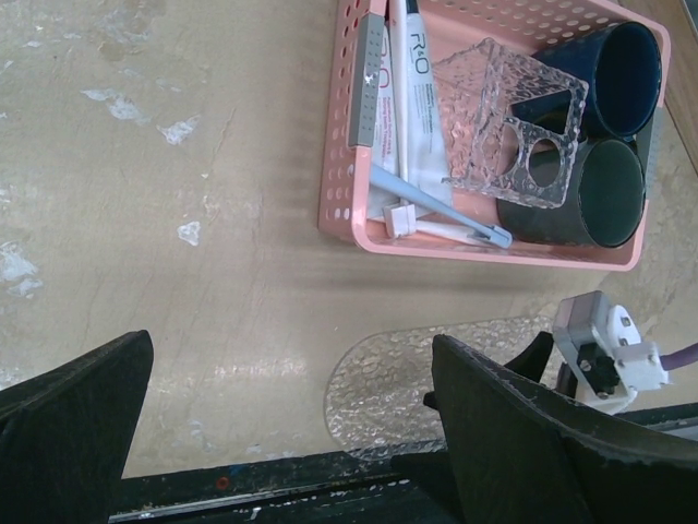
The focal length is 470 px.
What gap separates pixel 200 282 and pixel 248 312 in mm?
44

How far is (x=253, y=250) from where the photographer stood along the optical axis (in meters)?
0.351

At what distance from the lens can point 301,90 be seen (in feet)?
1.167

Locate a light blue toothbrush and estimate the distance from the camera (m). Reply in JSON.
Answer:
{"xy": [435, 203], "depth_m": 0.389}

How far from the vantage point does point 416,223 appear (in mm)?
389

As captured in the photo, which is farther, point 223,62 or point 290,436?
point 290,436

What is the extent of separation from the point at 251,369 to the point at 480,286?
234 millimetres

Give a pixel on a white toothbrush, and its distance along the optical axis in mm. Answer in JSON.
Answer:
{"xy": [423, 228], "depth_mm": 409}

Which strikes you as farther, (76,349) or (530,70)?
(530,70)

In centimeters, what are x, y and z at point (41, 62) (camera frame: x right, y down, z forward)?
(-18.9, -12.3, 27.4)

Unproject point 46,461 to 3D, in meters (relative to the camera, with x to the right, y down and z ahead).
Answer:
(-0.058, 0.038, 0.085)

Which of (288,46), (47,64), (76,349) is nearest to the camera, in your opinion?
(47,64)

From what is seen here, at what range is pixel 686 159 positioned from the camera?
598 millimetres

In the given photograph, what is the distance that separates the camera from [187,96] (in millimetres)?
317

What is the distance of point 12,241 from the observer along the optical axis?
10.86 inches

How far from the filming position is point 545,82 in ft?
1.337

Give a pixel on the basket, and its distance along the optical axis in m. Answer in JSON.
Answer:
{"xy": [341, 180], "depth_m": 0.320}

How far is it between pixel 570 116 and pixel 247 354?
0.319 meters

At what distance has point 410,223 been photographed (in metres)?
0.384

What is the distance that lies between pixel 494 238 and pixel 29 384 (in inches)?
15.20

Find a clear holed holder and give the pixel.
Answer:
[512, 135]
